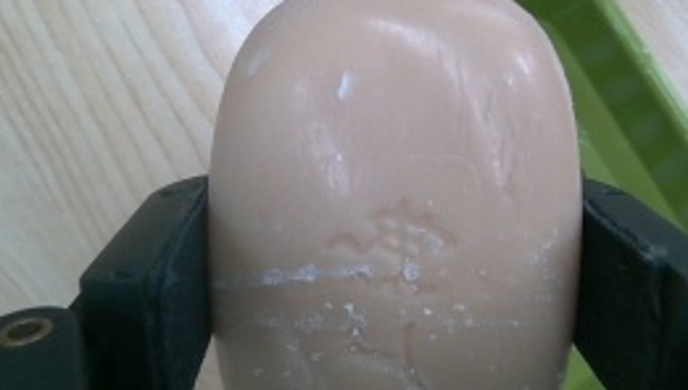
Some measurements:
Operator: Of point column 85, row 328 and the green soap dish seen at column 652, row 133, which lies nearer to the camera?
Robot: point column 85, row 328
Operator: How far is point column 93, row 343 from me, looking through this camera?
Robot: 7.0 cm
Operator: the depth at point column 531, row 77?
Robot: 8.1 cm
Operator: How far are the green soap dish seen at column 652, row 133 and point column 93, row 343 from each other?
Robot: 16.9 cm
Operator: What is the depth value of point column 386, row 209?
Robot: 7.9 cm
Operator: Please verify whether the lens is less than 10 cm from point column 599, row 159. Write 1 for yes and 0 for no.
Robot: 0
